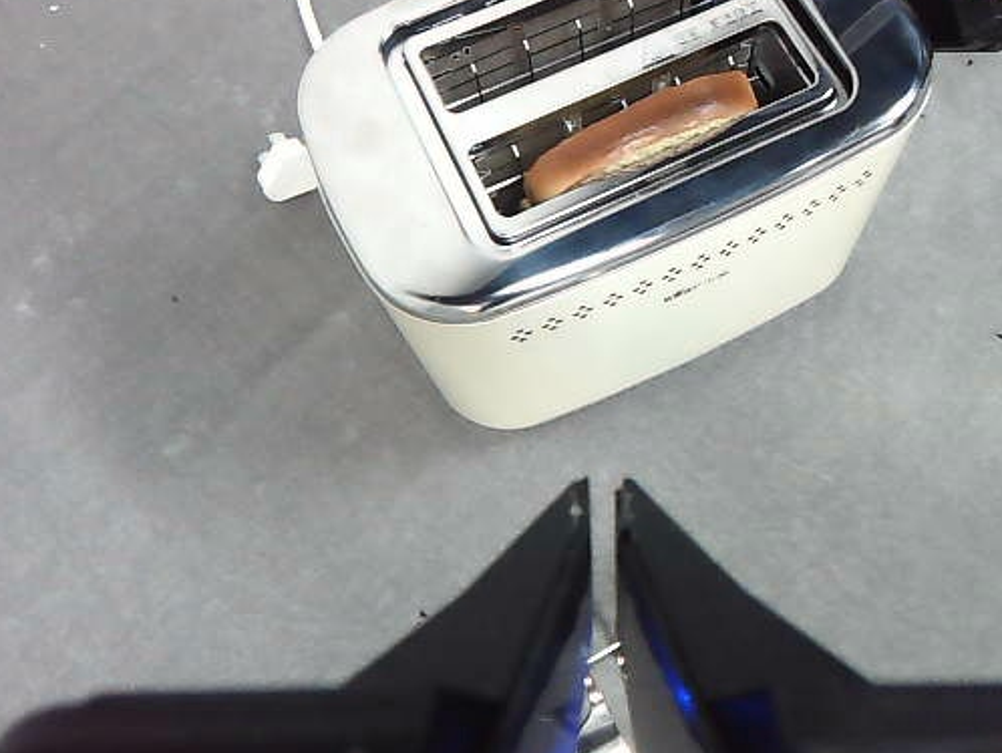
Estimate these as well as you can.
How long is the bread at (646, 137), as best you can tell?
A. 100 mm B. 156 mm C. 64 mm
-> A
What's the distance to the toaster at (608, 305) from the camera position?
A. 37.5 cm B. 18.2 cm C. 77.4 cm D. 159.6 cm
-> A
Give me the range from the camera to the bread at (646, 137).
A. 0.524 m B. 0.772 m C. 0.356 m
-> C
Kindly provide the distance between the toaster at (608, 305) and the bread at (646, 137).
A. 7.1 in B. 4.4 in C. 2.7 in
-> C
